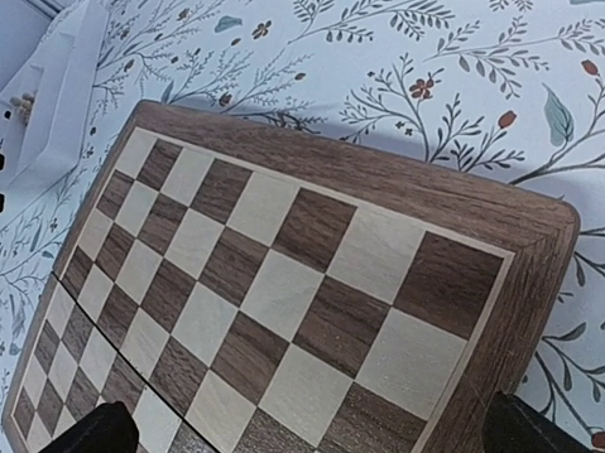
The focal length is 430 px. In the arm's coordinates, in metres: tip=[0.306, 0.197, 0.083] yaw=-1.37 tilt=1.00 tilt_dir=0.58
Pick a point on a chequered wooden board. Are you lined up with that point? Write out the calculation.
Chequered wooden board: at (283, 326)
Spot straight below the gripper: (382, 419)
Offset right in the image: about -0.039 m
Offset up in the image: about 0.039 m
Image right, in the arm's axes = (cos(yaw), sin(yaw)) = (cos(-1.37), sin(-1.37)) = (0.199, -0.980)
Image up, in the arm's axes = (-sin(yaw), cos(yaw)) = (0.980, 0.199)
Move = offset right * image right + offset up * image up = -0.039 * (0.199, -0.980) + 0.039 * (0.980, 0.199) = (0.030, 0.046) m
New position = tip + move = (0.306, 0.197) + (0.030, 0.046) = (0.336, 0.243) m
Distance to move = sqrt(0.030^2 + 0.046^2) = 0.055 m
Lined up (within 0.02 m)? 0.055 >= 0.02, so no
